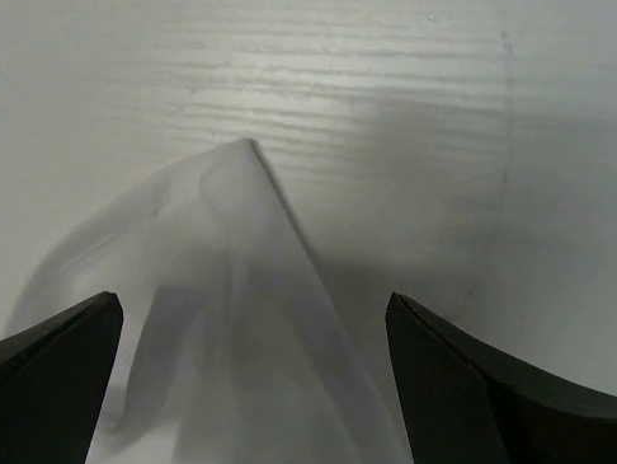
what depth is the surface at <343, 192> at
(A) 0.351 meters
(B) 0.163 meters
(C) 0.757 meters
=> (B)
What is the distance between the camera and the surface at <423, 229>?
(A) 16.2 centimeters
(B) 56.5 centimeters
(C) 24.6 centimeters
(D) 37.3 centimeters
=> (A)
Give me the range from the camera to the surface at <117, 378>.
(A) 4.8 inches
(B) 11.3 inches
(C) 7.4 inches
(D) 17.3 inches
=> (C)
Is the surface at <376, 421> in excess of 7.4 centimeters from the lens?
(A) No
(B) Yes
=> (B)
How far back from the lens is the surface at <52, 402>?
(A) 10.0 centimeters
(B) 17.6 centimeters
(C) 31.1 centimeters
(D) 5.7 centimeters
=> (A)
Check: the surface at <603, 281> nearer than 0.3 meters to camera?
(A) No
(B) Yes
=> (B)
